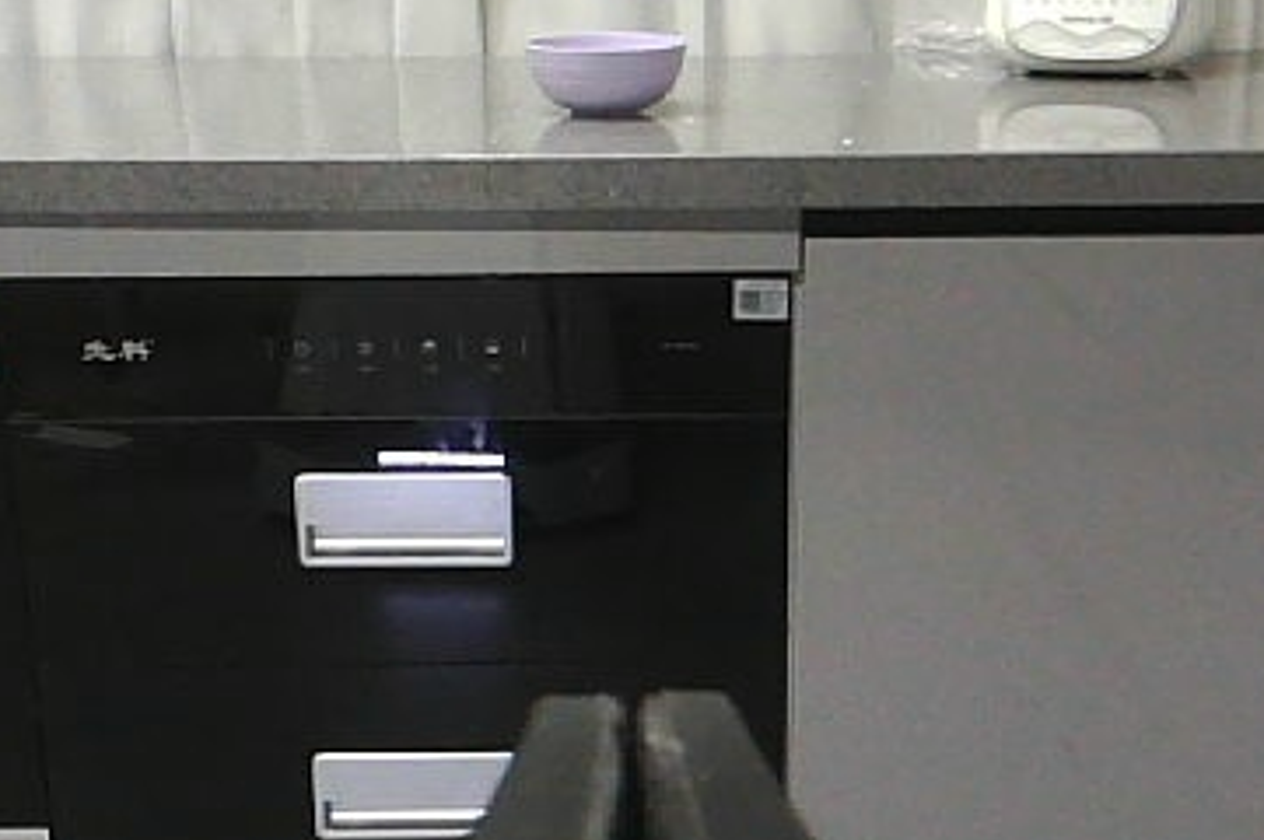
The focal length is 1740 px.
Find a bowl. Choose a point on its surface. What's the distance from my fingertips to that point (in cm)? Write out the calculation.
Where the fingertips would meet: at (636, 825), depth ~ 12.0 cm
Bowl: at (603, 75), depth ~ 135.1 cm
Ahead = object depth - fingertip depth = 135.1 - 12.0 = 123.1 cm
Right of the fingertips ~ -2.4 cm
Down from the fingertips ~ -27.5 cm
Straight-line distance = sqrt(ahead**2 + right**2 + down**2) = sqrt(123.1**2 + (-2.4)**2 + (-27.5)**2) = 126.2 cm
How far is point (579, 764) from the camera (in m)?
0.104
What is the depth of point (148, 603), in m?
1.346
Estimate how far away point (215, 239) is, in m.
1.254
